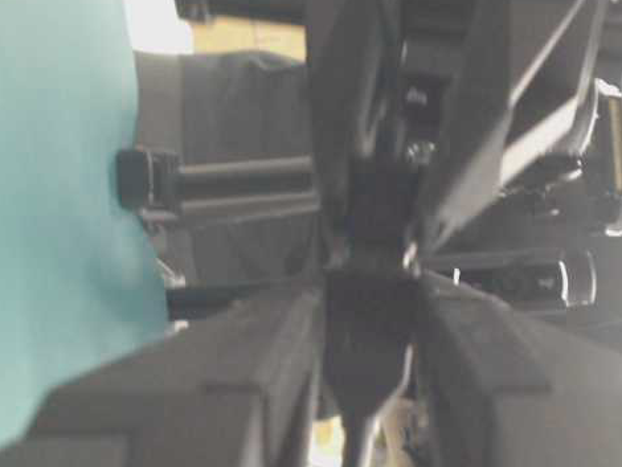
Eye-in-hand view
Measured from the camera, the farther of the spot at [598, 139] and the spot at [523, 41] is the spot at [598, 139].
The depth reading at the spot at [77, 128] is 426 millimeters.
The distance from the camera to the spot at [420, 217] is 149 millimeters.
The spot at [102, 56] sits 464 millimeters from the camera.
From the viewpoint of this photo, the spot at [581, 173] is 476 millimeters away.
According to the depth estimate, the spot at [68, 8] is 422 millimeters from the camera.
